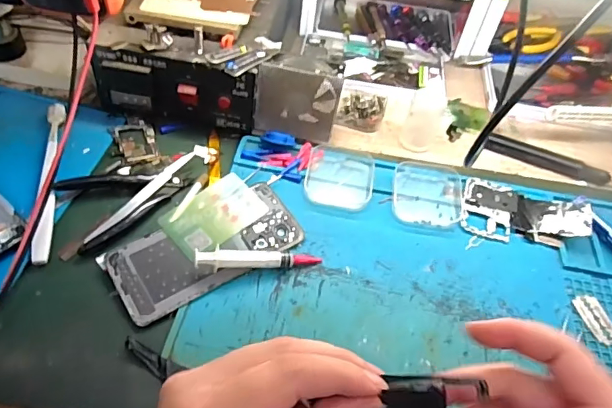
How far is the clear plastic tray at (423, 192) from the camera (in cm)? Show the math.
Edges: (392, 196), (462, 196)
True span ~ 6.7 cm
Apparent span = 462 - 392 = 70 px
Focal length ~ 480 px
Distance = focal length * true span / apparent span = 480 * 6.7 / 70 = 45.9 cm
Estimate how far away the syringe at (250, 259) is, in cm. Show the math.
Edges: (194, 259), (321, 259)
True span ~ 10.4 cm
Apparent span = 321 - 194 = 127 px
Distance = focal length * true span / apparent span = 480 * 10.4 / 127 = 39.3 cm
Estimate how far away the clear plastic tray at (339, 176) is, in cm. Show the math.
Edges: (305, 173), (373, 187)
True span ~ 6.7 cm
Apparent span = sqrt((373 - 305)**2 + (187 - 173)**2) = 69 px
Distance = focal length * true span / apparent span = 480 * 6.7 / 69 = 46.6 cm
